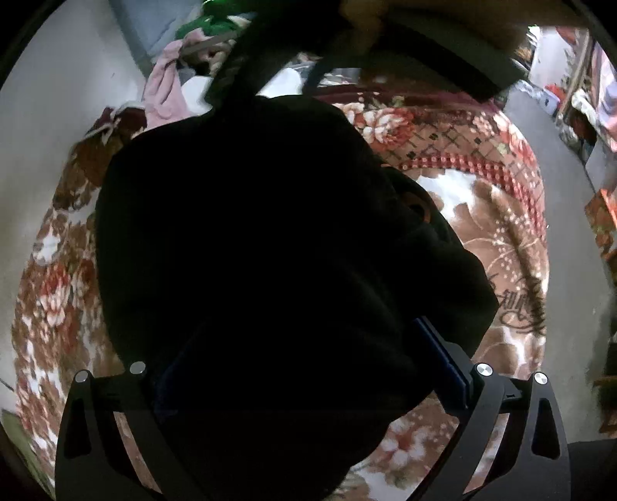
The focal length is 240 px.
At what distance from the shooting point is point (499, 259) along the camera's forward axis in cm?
23.4

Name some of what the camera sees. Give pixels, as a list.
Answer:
- blanket (517,305)

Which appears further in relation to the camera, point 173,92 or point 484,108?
point 173,92

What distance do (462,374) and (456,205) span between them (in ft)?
0.89

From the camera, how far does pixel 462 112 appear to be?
11.38 inches

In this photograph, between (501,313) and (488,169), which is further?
(488,169)

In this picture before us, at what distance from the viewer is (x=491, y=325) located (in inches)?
8.33

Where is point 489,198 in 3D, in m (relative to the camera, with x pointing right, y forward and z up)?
(0.248, 0.254, 0.078)

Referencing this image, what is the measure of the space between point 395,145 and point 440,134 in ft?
0.26

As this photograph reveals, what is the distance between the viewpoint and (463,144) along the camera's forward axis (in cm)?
28.2

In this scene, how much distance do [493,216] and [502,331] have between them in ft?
0.50

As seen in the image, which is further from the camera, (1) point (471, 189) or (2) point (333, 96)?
(2) point (333, 96)

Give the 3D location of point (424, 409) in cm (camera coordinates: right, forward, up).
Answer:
(12.3, 19.7, -17.0)

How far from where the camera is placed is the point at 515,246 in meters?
0.23

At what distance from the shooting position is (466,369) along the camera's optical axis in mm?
69

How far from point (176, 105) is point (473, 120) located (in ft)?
2.27

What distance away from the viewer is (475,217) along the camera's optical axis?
25.9cm

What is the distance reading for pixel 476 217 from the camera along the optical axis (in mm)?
259
